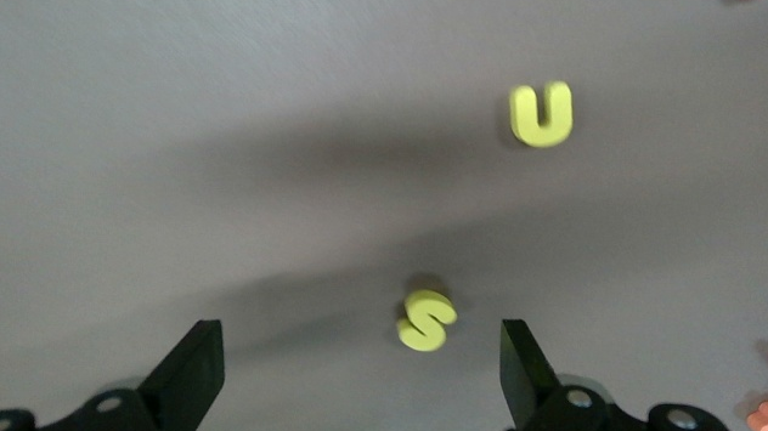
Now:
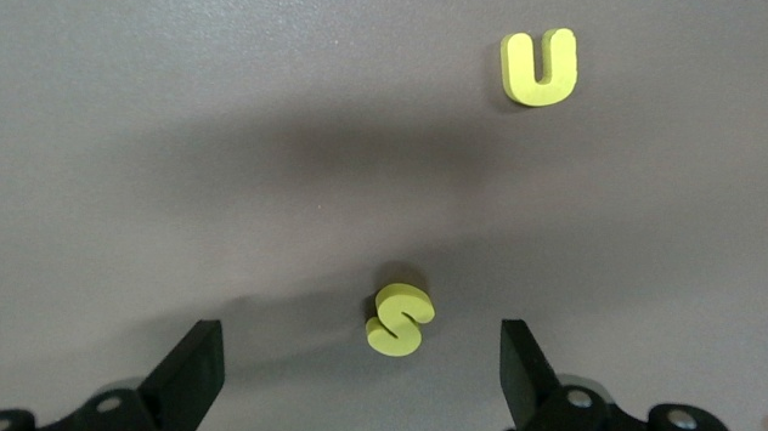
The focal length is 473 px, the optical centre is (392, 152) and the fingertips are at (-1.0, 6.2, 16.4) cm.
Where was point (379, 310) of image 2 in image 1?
[409, 312]
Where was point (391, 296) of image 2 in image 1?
[419, 301]
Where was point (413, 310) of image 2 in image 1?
[438, 312]
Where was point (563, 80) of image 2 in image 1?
[561, 126]
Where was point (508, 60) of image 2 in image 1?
[516, 109]
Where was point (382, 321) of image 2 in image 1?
[411, 321]
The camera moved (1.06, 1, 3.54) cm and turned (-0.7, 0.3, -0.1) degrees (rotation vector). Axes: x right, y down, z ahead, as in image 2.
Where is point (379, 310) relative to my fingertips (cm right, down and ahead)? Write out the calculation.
Match in image 1: (409, 312)
Lens distortion: small
Without the rotation = (409, 312) rotated by (0.7, -0.3, 0.1) degrees = (406, 306)
Disparity in x = 406 - 379 = 27 px
Pixels from centre = 406 - 392 = 14 px
Depth = (focal length × move right - pixels from centre × move ahead) / disparity = (473 × 1.06 - 14 × 3.54) / 27 = (501.38 - 49.56) / 27 = 451.82 / 27 = 16.7 cm
Right of the camera = (x - centre x) × depth / focal length = (379 - 392) × 16.7 / 473 = -0.5 cm
Down from the camera = (y - centre y) × depth / focal length = (310 - 152) × 16.7 / 473 = 5.6 cm
Offset = (right, down, depth) - fingertips = (-0.5, 5.6, 16.7) - (-1.0, 6.2, 16.4) = (0.5, -0.6, 0.3) cm
Between the fingers? yes
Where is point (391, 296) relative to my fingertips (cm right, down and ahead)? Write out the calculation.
Match in image 1: (419, 301)
Lens distortion: small
Without the rotation = (419, 301) rotated by (0.7, -0.3, 0.1) degrees = (416, 295)
Disparity in x = 416 - 391 = 25 px
Pixels from centre = 416 - 392 = 24 px
Depth = (focal length × move right - pixels from centre × move ahead) / disparity = (473 × 1.06 - 24 × 3.54) / 25 = (501.38 - 84.96) / 25 = 416.42 / 25 = 16.7 cm
Right of the camera = (x - centre x) × depth / focal length = (391 - 392) × 16.7 / 473 = 0.0 cm
Down from the camera = (y - centre y) × depth / focal length = (296 - 152) × 16.7 / 473 = 5.1 cm
Offset = (right, down, depth) - fingertips = (0.0, 5.1, 16.7) - (-1.0, 6.2, 16.4) = (1.0, -1.1, 0.3) cm
Between the fingers? maybe
